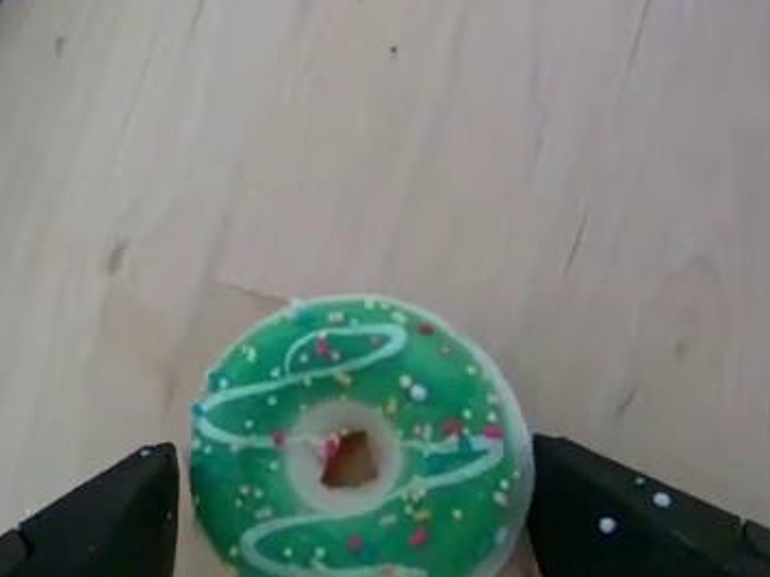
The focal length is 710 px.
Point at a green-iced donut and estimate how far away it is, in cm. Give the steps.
Location: (361, 558)
Edges: (191, 458), (529, 473)
Span in the image = sqrt((529 - 191)^2 + (473 - 458)^2) = 338 px
True span ≈ 4.6 cm
Depth = focal length * true span / span in the image = 710 * 4.6 / 338 = 9.7 cm
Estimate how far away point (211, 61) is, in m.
0.13
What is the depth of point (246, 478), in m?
0.10
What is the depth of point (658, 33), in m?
0.11
